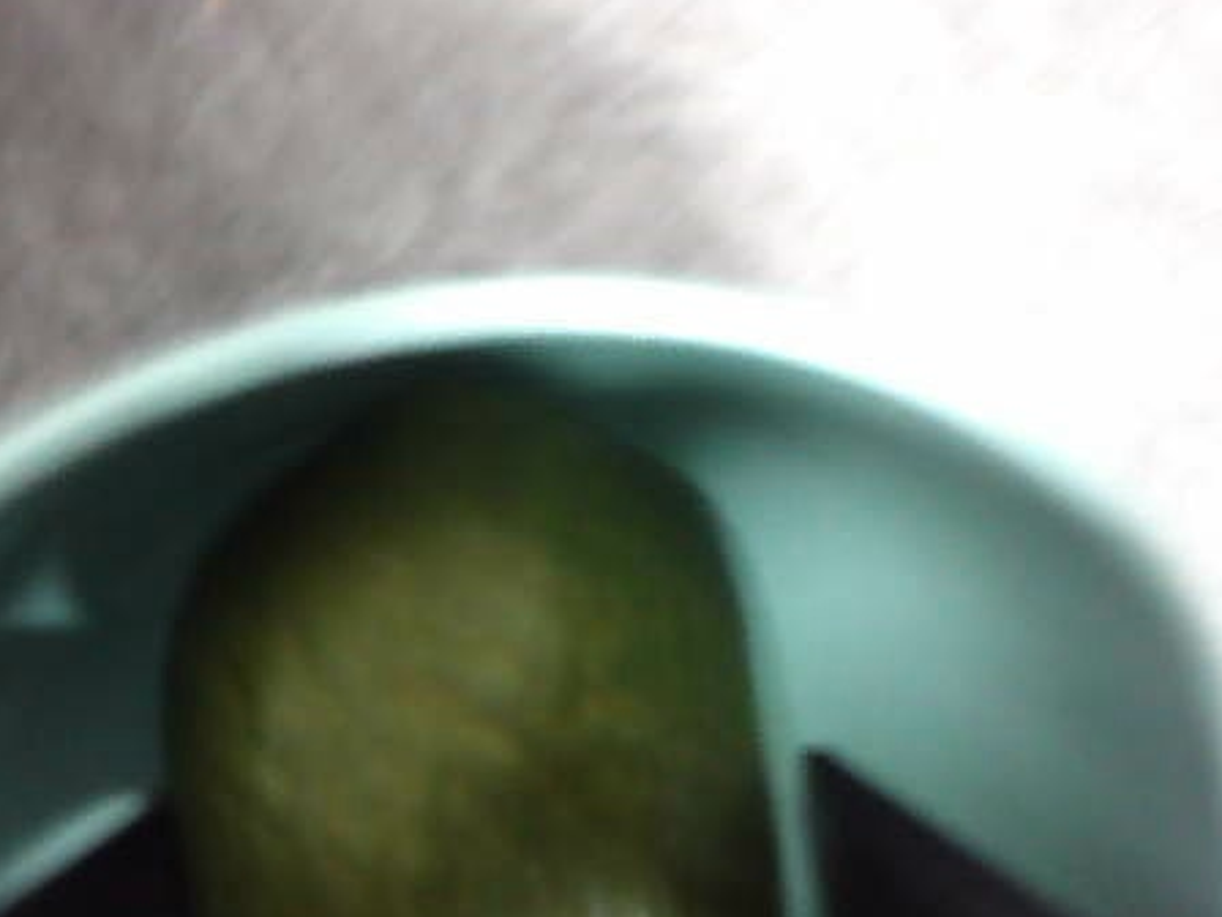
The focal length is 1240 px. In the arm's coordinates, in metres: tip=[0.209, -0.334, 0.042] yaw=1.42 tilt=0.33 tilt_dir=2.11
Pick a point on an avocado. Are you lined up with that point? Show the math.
Avocado: at (473, 762)
Spot straight below the gripper: (532, 787)
Gap right in the image: about -0.012 m
Gap up in the image: about 0.014 m
Image right, in the arm's axes = (cos(yaw), sin(yaw)) = (cos(1.42), sin(1.42)) = (0.150, 0.989)
Image up, in the arm's axes = (-sin(yaw), cos(yaw)) = (-0.989, 0.150)
Move = gap right * image right + gap up * image up = -0.012 * (0.150, 0.989) + 0.014 * (-0.989, 0.150) = (-0.016, -0.010) m
Goal = tip + move = (0.209, -0.334) + (-0.016, -0.010) = (0.193, -0.344) m
Distance to move = sqrt((-0.016)^2 + (-0.010)^2) = 0.019 m
Lined up (within 0.02 m)? 0.019 < 0.02, so yes
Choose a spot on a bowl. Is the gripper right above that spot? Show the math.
Bowl: at (994, 571)
Spot straight below the gripper: (532, 787)
Gap right in the image: about 0.067 m
Gap up in the image: about 0.013 m
Image right, in the arm's axes = (cos(yaw), sin(yaw)) = (cos(1.42), sin(1.42)) = (0.150, 0.989)
Image up, in the arm's axes = (-sin(yaw), cos(yaw)) = (-0.989, 0.150)
Move = gap right * image right + gap up * image up = 0.067 * (0.150, 0.989) + 0.013 * (-0.989, 0.150) = (-0.003, 0.068) m
Goal = tip + move = (0.209, -0.334) + (-0.003, 0.068) = (0.206, -0.266) m
Distance to move = sqrt((-0.003)^2 + 0.068^2) = 0.068 m
Lined up (within 0.02 m)? 0.068 >= 0.02, so no
